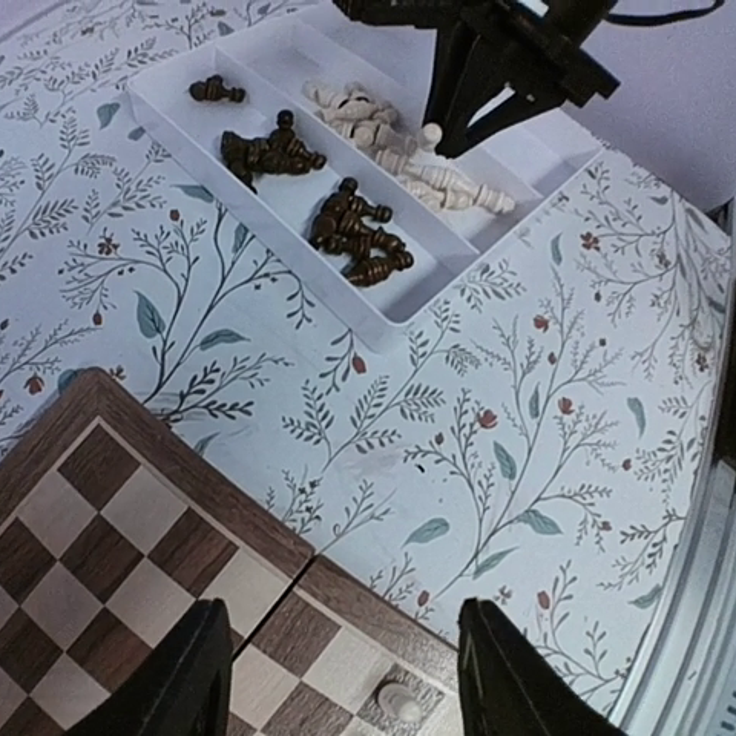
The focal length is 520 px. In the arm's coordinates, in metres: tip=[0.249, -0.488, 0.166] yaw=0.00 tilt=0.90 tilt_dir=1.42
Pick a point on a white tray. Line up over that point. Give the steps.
White tray: at (284, 52)
Going straight down, the gripper lands at: (292, 606)
Error right in the picture ≈ -0.025 m
Error up in the picture ≈ 0.413 m
Picture right, in the arm's axes = (cos(yaw), sin(yaw)) = (cos(0.00), sin(0.00)) = (1.000, 0.000)
Picture up, in the arm's axes = (-sin(yaw), cos(yaw)) = (0.000, 1.000)
Move = error right * picture right + error up * picture up = -0.025 * (1.000, 0.000) + 0.413 * (0.000, 1.000) = (-0.025, 0.413) m
New position = tip + move = (0.249, -0.488) + (-0.025, 0.413) = (0.224, -0.075) m
Distance to move = sqrt((-0.025)^2 + 0.413^2) = 0.414 m
Lined up before moving (within 0.02 m)? 0.414 >= 0.02, so no
